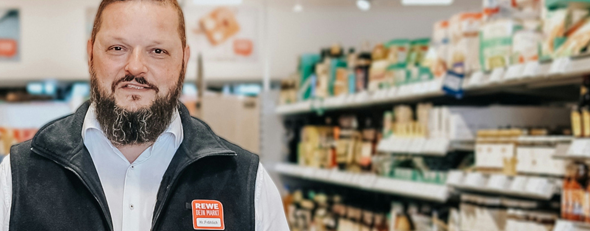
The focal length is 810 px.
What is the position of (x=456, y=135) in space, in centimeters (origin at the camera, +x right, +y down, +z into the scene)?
(76, 9, 385)

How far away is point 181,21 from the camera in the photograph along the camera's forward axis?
1.76 m

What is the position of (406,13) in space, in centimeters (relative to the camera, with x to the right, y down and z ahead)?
(152, -138, 1106)

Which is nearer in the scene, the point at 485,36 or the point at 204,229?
the point at 204,229

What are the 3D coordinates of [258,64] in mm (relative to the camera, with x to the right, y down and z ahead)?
(-493, -684, 10976)

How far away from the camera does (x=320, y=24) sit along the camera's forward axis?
434 inches

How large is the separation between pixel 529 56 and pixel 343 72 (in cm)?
219

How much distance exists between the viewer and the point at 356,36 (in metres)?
11.0

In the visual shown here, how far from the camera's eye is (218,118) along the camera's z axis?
5947 millimetres

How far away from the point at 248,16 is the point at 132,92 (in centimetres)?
957

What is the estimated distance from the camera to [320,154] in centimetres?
576

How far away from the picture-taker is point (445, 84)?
3728 millimetres

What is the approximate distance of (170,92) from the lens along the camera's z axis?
5.69ft

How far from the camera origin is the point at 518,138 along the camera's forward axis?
3376 mm

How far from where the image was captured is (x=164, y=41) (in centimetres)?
169

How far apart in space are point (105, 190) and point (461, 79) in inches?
92.2

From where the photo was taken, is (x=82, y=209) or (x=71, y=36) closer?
(x=82, y=209)

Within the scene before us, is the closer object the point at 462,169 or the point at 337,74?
the point at 462,169

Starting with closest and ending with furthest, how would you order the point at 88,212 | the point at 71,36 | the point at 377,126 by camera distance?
the point at 88,212 < the point at 377,126 < the point at 71,36

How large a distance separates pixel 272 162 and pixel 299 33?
15.3 ft

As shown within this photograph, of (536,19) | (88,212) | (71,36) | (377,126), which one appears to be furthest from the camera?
(71,36)

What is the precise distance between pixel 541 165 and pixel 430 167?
973 millimetres

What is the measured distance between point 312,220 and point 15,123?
3978 millimetres
